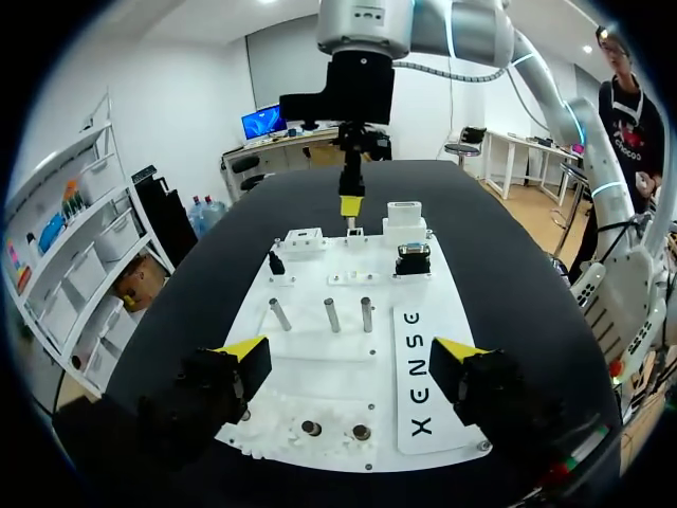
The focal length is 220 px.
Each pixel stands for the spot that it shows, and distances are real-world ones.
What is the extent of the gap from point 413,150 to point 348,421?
123.93 inches

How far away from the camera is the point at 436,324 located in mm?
199

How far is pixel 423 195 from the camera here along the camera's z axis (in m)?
0.459

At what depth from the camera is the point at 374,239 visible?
1.073ft

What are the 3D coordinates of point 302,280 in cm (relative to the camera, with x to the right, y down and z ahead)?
(-5.8, 2.8, 27.3)

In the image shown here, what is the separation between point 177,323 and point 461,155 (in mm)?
2379

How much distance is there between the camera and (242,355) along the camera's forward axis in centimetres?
8.4

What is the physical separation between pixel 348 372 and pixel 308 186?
0.521 metres

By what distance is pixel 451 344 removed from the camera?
3.68 inches

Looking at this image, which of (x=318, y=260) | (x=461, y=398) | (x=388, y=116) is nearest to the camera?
(x=461, y=398)

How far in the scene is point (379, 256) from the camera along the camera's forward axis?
29.4cm

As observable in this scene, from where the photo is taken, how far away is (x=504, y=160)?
6.937ft

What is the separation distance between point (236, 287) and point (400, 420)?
263 millimetres

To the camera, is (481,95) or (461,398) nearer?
(461,398)

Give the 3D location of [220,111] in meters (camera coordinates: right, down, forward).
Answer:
(-1.578, -1.809, 1.959)

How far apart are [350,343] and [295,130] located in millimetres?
2745

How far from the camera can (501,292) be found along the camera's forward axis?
21.9 cm

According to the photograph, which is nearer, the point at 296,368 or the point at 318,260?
the point at 296,368

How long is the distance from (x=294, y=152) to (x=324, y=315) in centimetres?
289.7

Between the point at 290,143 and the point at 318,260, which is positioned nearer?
the point at 318,260

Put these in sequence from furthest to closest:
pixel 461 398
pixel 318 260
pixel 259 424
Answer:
pixel 318 260
pixel 259 424
pixel 461 398

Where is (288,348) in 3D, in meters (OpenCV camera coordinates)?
(-0.057, 0.085, 0.194)

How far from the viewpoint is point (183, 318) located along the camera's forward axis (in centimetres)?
24.4
